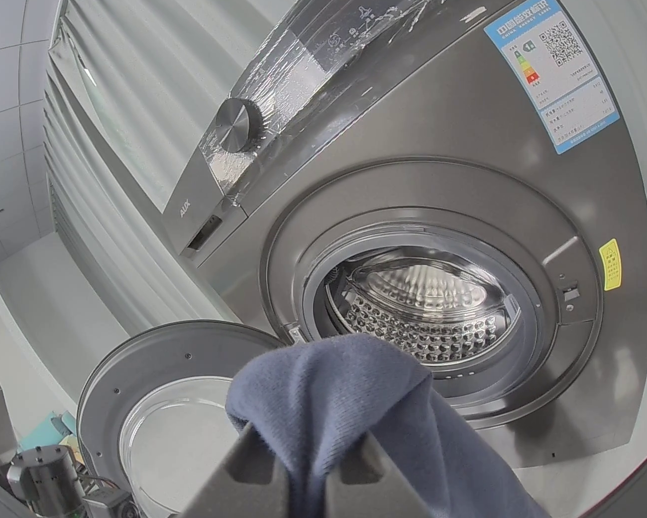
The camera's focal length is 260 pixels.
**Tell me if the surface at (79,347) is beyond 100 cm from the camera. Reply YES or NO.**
YES

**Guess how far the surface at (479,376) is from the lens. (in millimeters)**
around 361 mm

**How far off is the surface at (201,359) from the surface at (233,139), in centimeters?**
around 31.8 cm

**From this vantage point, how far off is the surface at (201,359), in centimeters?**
around 35.8 cm

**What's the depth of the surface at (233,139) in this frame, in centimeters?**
around 25.2 cm

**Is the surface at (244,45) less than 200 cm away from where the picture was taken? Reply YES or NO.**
YES

